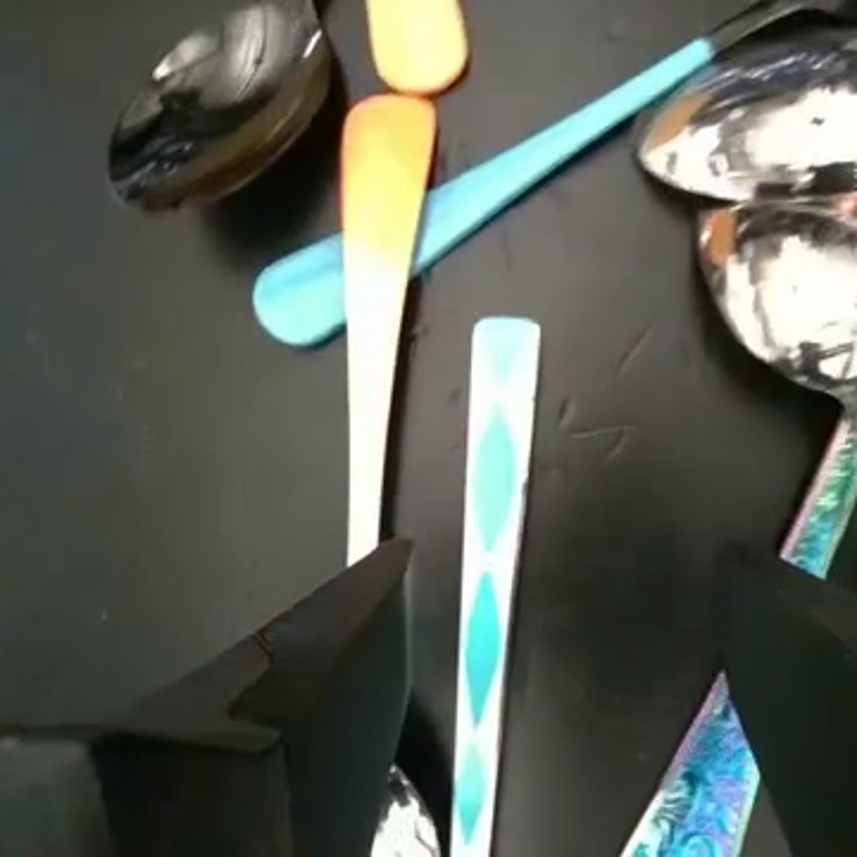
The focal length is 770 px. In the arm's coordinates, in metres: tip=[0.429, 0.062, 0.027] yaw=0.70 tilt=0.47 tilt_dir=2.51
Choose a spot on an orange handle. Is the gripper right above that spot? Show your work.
Orange handle: pixel (384, 215)
Where the gripper would land: (568, 559)
Gap right in the image ≈ -0.033 m
Gap up in the image ≈ 0.065 m
Image right, in the arm's axes = (cos(yaw), sin(yaw)) = (cos(0.70), sin(0.70)) = (0.765, 0.644)
Image up, in the arm's axes = (-sin(yaw), cos(yaw)) = (-0.644, 0.765)
Move = gap right · image right + gap up · image up = -0.033 · (0.765, 0.644) + 0.065 · (-0.644, 0.765) = (-0.067, 0.028) m
Target = tip + move = (0.429, 0.062) + (-0.067, 0.028) = (0.362, 0.090) m
Length of the move = √((-0.067)² + 0.028²) = 0.073 m
Lined up (within 0.02 m)? 0.073 ≥ 0.02, so no
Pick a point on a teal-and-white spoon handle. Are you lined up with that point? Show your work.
Teal-and-white spoon handle: pixel (496, 524)
Where the gripper would land: (568, 559)
Gap right in the image ≈ -0.013 m
Gap up in the image ≈ 0.007 m
Image right, in the arm's axes = (cos(yaw), sin(yaw)) = (cos(0.70), sin(0.70)) = (0.765, 0.644)
Image up, in the arm's axes = (-sin(yaw), cos(yaw)) = (-0.644, 0.765)
Move = gap right · image right + gap up · image up = -0.013 · (0.765, 0.644) + 0.007 · (-0.644, 0.765) = (-0.014, -0.003) m
Target = tip + move = (0.429, 0.062) + (-0.014, -0.003) = (0.415, 0.059) m
Length of the move = √((-0.014)² + (-0.003)²) = 0.014 m
Lined up (within 0.02 m)? 0.014 < 0.02, so yes
